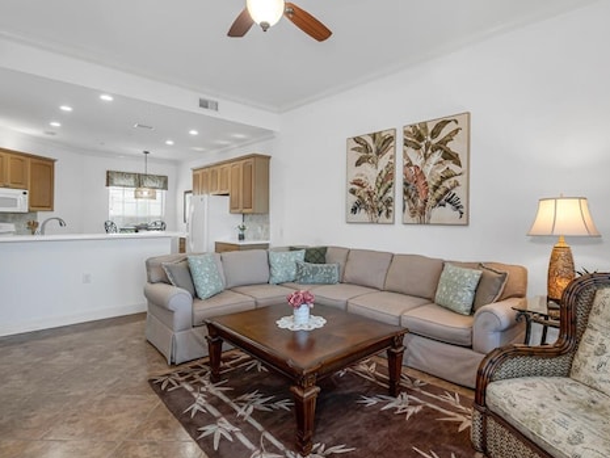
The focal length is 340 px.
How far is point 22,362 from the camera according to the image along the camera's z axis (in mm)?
3181

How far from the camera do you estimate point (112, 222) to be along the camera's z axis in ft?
25.2

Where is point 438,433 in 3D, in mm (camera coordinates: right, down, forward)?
(827, 1258, 1960)

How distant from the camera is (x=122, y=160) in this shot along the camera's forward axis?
8.02 m

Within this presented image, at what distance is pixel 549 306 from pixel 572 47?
2.13m

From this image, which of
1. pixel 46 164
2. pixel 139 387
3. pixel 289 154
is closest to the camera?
pixel 139 387

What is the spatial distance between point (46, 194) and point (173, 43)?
4.78 m

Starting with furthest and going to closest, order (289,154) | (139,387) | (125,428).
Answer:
(289,154) → (139,387) → (125,428)

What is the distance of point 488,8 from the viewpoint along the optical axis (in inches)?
108

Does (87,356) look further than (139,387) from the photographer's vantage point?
Yes

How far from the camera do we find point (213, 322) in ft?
8.85

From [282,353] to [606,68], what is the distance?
319 centimetres

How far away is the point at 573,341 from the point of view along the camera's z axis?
5.75 ft

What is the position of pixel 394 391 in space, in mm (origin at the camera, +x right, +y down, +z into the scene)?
(665, 1198, 2388)

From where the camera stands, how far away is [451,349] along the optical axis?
2.56 meters

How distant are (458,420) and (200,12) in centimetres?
371

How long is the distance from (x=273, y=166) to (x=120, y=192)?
4.26 meters

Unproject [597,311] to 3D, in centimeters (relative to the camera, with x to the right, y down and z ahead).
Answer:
(162, 46, 170)

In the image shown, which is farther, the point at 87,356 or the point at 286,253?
the point at 286,253

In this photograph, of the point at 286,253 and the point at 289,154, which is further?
the point at 289,154

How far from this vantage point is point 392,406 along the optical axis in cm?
228

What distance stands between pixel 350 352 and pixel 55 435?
1.82 meters

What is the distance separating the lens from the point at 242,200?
6.02 m
